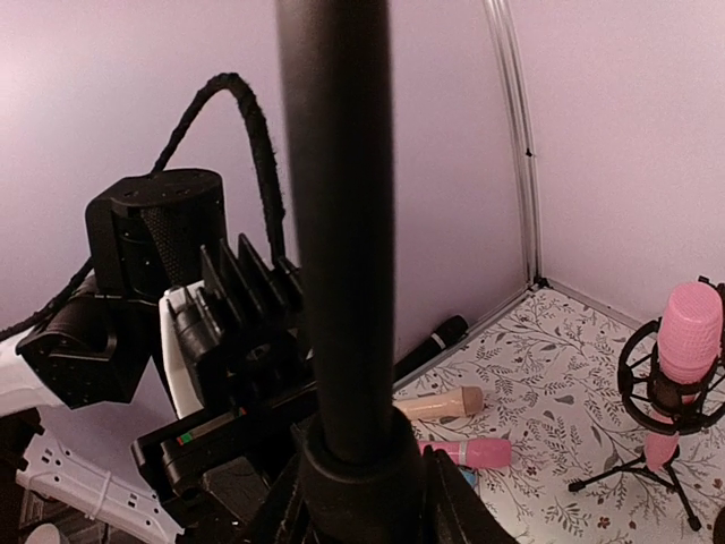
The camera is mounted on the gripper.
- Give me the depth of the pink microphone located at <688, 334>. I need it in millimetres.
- About 165 millimetres
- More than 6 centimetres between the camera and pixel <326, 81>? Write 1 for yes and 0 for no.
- 0
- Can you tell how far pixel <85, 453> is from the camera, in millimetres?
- About 469 millimetres
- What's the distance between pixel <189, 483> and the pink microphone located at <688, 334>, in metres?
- About 0.255 metres
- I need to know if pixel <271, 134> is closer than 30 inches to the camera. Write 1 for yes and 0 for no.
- 1
